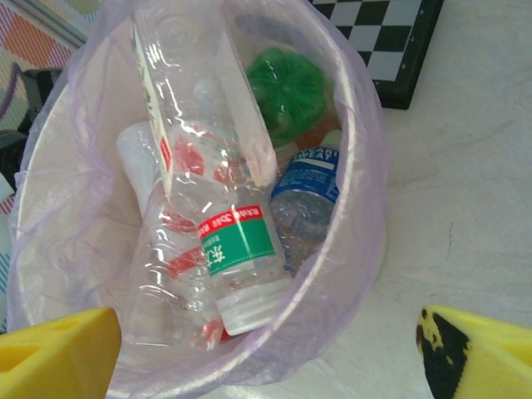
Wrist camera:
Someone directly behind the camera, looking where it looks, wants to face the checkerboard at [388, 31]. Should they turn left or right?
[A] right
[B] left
A

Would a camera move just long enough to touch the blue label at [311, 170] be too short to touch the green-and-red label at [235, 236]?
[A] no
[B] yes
A

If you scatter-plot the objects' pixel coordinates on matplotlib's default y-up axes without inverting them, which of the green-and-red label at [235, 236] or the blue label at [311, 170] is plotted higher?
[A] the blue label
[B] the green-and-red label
B

